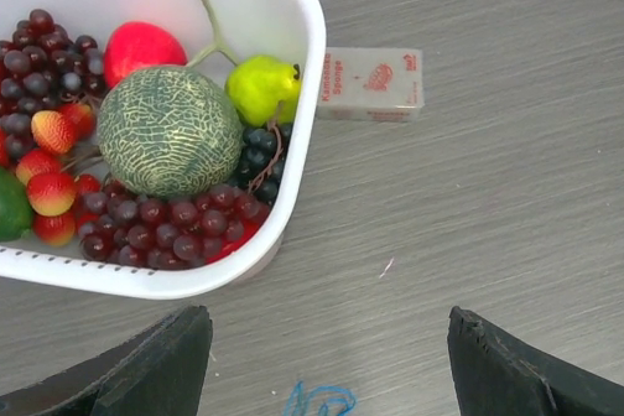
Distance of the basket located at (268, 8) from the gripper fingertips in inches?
13.9
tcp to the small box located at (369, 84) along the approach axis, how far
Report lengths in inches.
14.3
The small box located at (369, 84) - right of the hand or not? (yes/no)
Yes
